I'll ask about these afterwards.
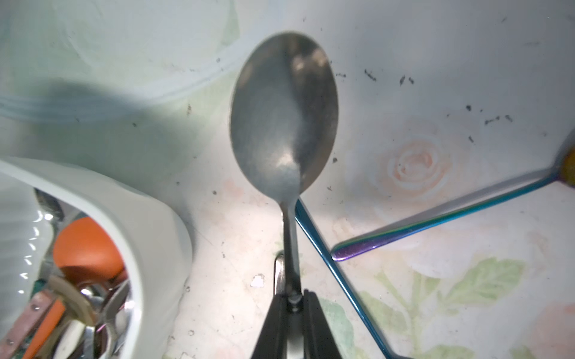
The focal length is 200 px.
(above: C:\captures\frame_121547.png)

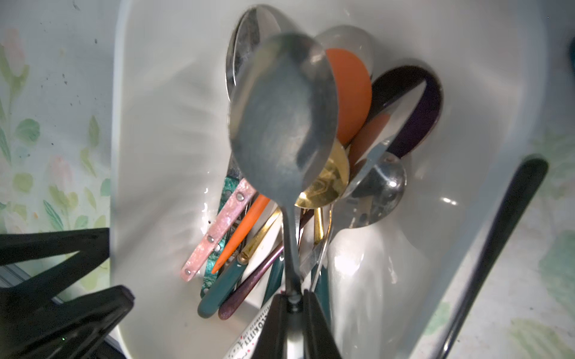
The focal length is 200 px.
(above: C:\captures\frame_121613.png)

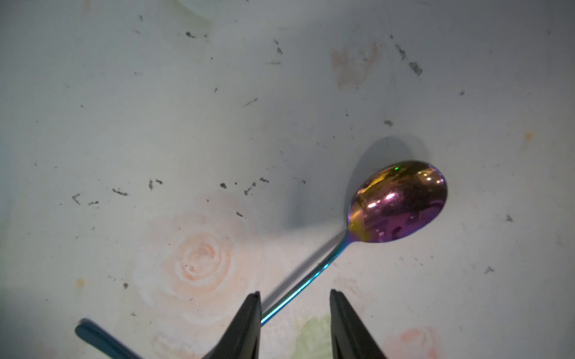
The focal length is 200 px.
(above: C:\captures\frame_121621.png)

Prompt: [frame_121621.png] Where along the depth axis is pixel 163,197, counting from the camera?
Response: about 13.4 centimeters

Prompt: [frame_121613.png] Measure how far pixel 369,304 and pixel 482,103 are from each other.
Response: about 13.8 centimeters

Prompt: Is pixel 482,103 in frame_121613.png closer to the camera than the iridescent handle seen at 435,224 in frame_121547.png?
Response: yes

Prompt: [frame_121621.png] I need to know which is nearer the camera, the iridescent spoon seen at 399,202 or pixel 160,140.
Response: the iridescent spoon seen at 399,202

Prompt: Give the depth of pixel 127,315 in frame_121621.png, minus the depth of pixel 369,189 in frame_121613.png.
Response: 2.5 centimeters

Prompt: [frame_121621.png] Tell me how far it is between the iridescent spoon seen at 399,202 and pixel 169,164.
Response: about 14.2 centimeters

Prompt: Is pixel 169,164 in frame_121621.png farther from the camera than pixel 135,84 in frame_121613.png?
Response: yes

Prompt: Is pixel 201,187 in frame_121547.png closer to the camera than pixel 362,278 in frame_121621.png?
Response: no

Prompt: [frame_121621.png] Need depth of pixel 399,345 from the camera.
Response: about 13.2 centimeters

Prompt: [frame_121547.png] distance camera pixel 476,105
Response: about 14.0 centimeters

